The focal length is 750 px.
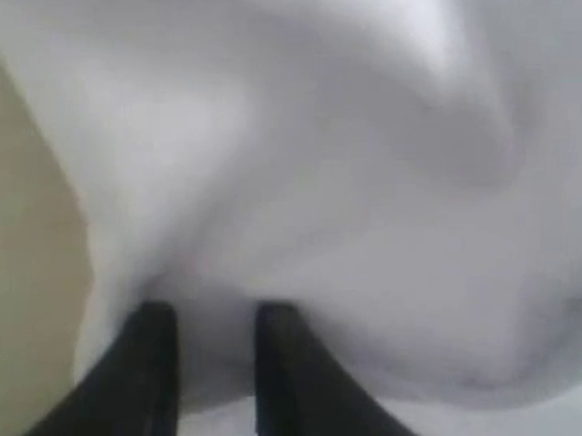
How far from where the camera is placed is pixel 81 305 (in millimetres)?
121

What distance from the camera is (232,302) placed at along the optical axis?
13.5cm

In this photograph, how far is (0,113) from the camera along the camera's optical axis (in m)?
0.11

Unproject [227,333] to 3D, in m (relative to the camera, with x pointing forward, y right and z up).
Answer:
(0.134, -0.011, -0.021)

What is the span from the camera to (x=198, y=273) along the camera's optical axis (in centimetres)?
13.4

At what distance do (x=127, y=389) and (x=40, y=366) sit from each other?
0.096 feet

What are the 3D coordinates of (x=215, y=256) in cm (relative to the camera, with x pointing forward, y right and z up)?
(13.5, -1.4, -0.7)

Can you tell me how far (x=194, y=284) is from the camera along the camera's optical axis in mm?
134

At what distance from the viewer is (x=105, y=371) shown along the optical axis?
10.3cm

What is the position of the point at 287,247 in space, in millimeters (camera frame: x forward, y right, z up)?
(137, -1, -5)

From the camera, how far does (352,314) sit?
0.14 meters

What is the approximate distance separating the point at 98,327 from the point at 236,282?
0.085 feet

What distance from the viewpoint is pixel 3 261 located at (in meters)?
0.12

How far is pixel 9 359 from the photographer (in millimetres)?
117
